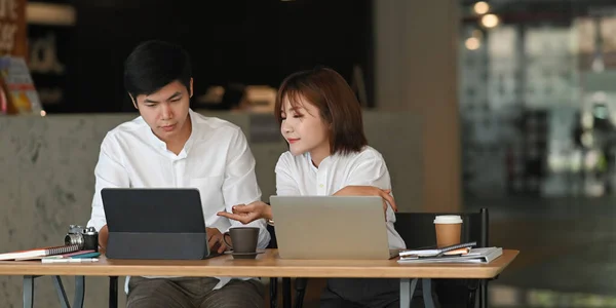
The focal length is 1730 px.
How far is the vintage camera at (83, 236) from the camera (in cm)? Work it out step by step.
Endpoints: (64, 238), (98, 238)
Physical size: about 9.2 cm
Size in pixels = 98 - 64 = 34 px
Distance from the camera = focal length * physical size / size in pixels = 1730 * 9.2 / 34 = 468.1 cm
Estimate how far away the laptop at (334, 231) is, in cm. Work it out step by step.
Endpoints: (274, 228), (387, 228)
Physical size: about 27.8 cm
Size in pixels = 387 - 274 = 113 px
Distance from the camera = focal length * physical size / size in pixels = 1730 * 27.8 / 113 = 425.6 cm
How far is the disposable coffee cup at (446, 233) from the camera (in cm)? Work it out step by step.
Endpoints: (447, 214), (447, 246)
Physical size: about 8.5 cm
Size in pixels = 246 - 214 = 32 px
Distance from the camera = focal length * physical size / size in pixels = 1730 * 8.5 / 32 = 459.5 cm
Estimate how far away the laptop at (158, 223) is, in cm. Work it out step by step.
Endpoints: (105, 253), (218, 254)
Physical size: about 28.9 cm
Size in pixels = sqrt((218 - 105)^2 + (254 - 253)^2) = 113 px
Distance from the camera = focal length * physical size / size in pixels = 1730 * 28.9 / 113 = 442.5 cm
